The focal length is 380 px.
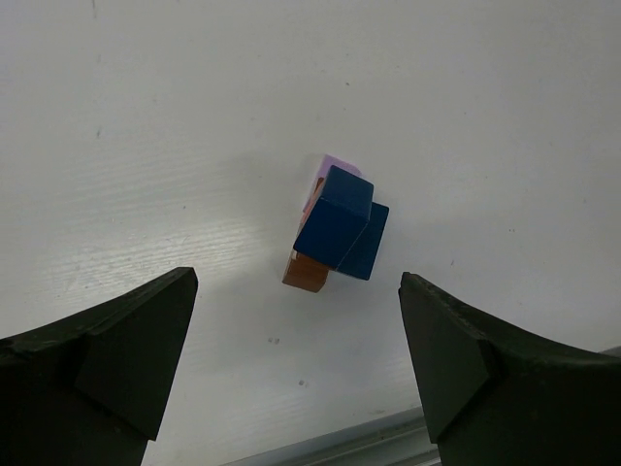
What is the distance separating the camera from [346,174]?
23.0 centimetres

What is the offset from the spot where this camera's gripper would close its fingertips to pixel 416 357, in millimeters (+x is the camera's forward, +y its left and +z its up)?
(-25, -41, -23)

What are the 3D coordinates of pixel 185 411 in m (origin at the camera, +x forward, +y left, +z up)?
(0.290, 0.095, -0.133)

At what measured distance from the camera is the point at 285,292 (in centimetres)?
30.6

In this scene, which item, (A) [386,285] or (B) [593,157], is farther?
(B) [593,157]

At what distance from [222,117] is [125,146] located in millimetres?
78

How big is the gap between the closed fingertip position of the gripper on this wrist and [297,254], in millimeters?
117

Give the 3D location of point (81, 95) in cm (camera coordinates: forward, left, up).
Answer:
(29.4, 17.9, 11.0)

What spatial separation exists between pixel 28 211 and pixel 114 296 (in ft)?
0.29

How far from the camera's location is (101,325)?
8.8 cm

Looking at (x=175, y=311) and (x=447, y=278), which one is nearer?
(x=175, y=311)

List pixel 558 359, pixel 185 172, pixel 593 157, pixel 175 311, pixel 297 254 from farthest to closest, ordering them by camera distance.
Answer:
pixel 593 157 → pixel 185 172 → pixel 297 254 → pixel 175 311 → pixel 558 359

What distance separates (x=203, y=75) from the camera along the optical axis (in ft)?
1.01

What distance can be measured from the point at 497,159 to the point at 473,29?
4.82 inches

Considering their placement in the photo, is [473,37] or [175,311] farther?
[473,37]

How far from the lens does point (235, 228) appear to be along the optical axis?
0.30 meters

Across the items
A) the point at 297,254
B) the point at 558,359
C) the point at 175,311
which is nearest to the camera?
the point at 558,359

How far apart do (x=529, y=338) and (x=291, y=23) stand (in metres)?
0.32

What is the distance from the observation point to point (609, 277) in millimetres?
349

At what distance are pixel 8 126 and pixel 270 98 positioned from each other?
0.20m

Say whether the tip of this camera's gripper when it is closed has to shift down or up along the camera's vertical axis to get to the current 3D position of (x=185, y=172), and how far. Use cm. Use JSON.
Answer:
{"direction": "up", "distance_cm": 6.8}

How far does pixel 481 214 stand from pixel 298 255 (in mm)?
177

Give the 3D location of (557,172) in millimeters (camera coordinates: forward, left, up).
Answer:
(349, -228, 59)

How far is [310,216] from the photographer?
20.7 cm

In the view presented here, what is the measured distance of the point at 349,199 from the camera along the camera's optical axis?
0.21 meters

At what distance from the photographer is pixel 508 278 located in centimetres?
33.5

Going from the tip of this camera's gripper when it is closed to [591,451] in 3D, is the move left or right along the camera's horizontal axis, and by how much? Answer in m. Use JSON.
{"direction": "right", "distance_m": 0.046}
